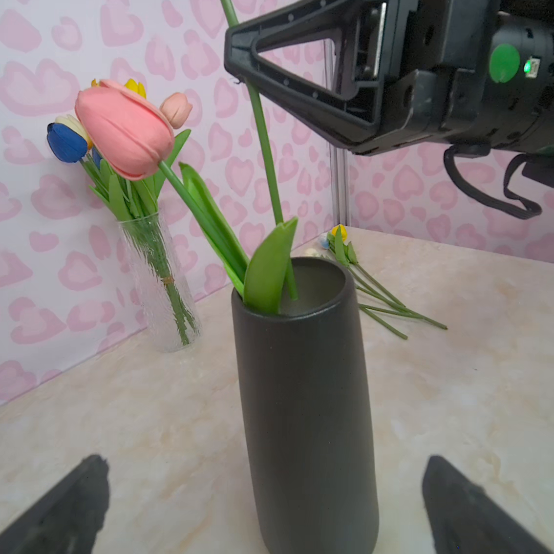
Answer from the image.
[request] To make the tall leaf near (265,275) as far from the camera as the thin green stem near (395,332), which way would the tall leaf near (265,275) need to move, away from the camera or toward the camera?
[reply] Away from the camera
[request] If I nudge the thin green stem near (395,332) horizontally to decrease its separation from the gripper, does it move right or left?
[reply] Left
[request] If a vertical line swept across the image from right to left, which would it hit last: the tall leaf near (265,275) or the thin green stem near (395,332)?
[reply] The tall leaf
[request] If this scene were split into depth-ordered layers for compositing, would the layer for the thin green stem near (395,332) sit below the layer for the tall leaf near (265,275)?
[reply] Yes
